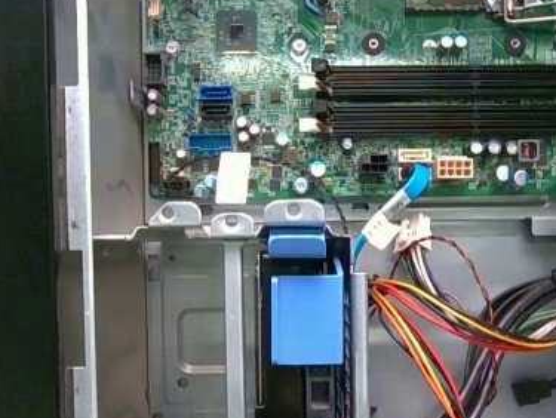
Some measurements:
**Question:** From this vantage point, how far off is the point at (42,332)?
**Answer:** about 15.6 centimeters

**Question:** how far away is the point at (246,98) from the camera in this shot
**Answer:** about 31.3 centimeters

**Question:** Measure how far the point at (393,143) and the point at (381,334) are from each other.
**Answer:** about 10.5 centimeters

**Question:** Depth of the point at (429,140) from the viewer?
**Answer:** about 31.2 centimeters

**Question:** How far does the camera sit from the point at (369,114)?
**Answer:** about 30.9 centimeters

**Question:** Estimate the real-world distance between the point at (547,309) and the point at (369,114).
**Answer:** about 14.0 centimeters

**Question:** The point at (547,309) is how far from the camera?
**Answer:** about 30.2 centimeters

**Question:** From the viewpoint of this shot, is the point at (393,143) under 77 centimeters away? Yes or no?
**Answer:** yes

